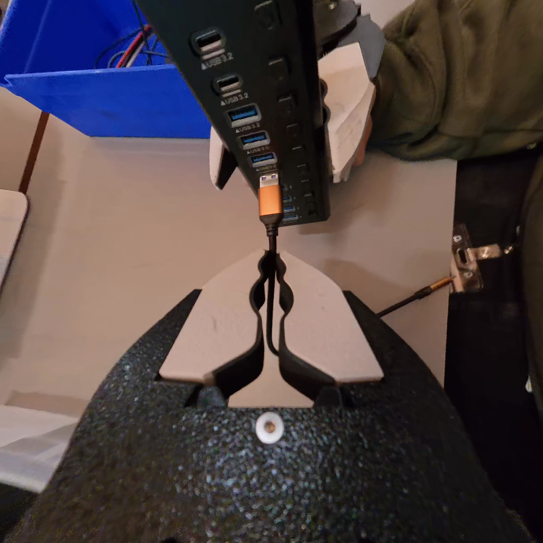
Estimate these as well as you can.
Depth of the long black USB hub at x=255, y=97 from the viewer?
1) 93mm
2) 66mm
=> 1) 93mm
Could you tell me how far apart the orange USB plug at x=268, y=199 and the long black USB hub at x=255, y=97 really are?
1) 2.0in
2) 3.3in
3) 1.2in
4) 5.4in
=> 1) 2.0in
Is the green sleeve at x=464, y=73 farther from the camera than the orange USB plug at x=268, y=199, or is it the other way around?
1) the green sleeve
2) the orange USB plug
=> 1) the green sleeve
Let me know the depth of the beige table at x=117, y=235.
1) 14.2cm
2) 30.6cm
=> 2) 30.6cm
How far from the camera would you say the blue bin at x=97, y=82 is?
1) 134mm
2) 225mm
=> 2) 225mm
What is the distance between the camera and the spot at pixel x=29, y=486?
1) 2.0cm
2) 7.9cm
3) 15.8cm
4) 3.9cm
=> 3) 15.8cm
